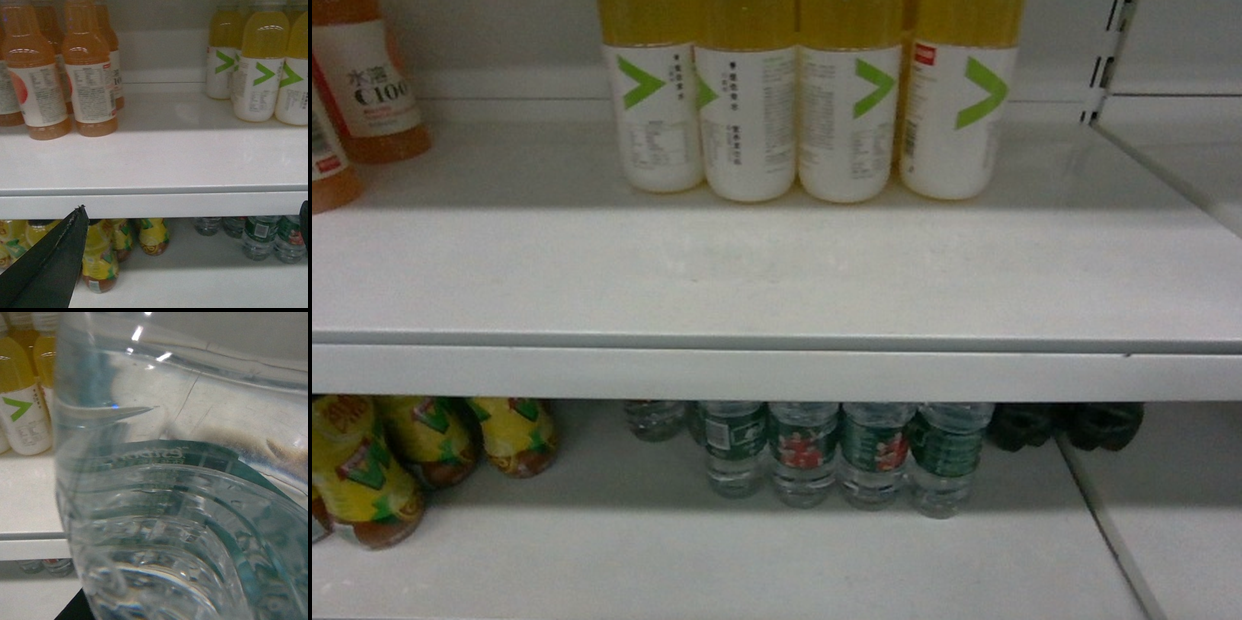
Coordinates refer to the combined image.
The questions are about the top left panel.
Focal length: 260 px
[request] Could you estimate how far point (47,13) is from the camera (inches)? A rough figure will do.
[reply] I'd say 15 in.
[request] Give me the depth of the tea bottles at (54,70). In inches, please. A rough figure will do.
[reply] Depth: 14 in.
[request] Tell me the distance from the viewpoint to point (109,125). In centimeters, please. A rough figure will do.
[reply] Its depth is about 39 cm.
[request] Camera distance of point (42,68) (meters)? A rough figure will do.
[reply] 0.34 m from the camera.
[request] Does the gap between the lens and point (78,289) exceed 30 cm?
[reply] Yes.
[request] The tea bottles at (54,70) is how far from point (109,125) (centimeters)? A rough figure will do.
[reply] Straight line: 10 cm.
